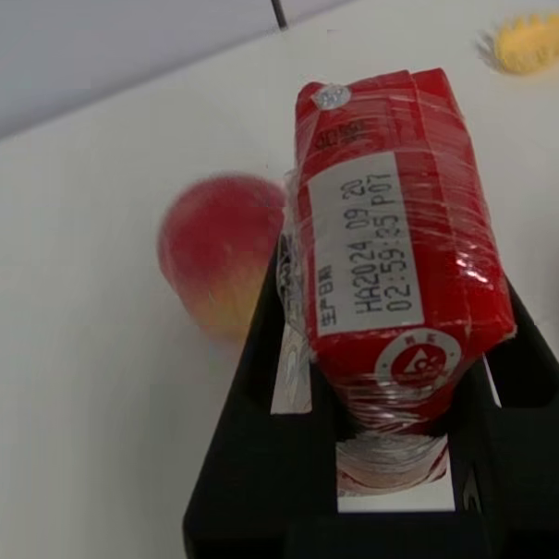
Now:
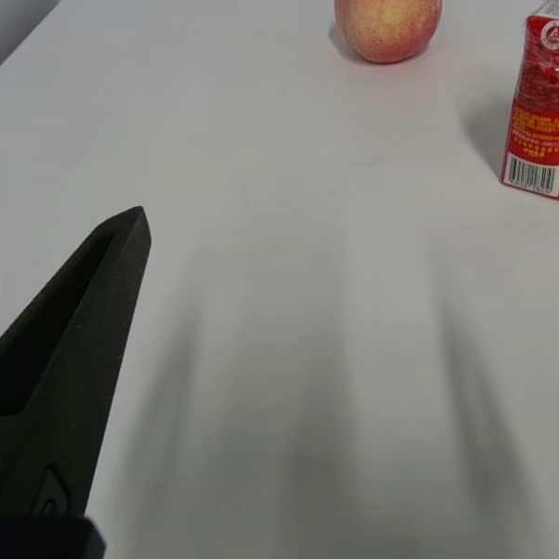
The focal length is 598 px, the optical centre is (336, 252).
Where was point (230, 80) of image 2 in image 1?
[62, 432]
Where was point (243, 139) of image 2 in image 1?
out of view
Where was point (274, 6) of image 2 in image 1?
[75, 210]
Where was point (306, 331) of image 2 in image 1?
out of view
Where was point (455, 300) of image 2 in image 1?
out of view
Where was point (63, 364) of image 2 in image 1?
on the gripper
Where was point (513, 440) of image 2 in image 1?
out of view
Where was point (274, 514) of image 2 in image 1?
out of view
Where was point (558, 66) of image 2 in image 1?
out of view
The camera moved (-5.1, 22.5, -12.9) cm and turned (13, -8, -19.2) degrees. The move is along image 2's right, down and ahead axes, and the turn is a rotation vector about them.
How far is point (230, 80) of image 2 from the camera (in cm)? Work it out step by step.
Match in image 1: (62, 432)
Lens distortion: small
With the camera's turn undone = (62, 432) rotated by (-13, 8, 19.2) degrees = (73, 482)
Shift in y = 482 - 80 = 402 px
Pixels from centre = 482 - 252 = 230 px
Depth = (focal length * move down - pixels from centre * move ahead) / shift = (598 * 22.5 - 230 * (-12.9)) / 402 = (13455 - (-2967)) / 402 = 16422 / 402 = 40.9 cm
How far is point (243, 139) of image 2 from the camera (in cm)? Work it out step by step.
Match in image 1: out of view, so can't triangulate
Depth ≈ 35.0 cm
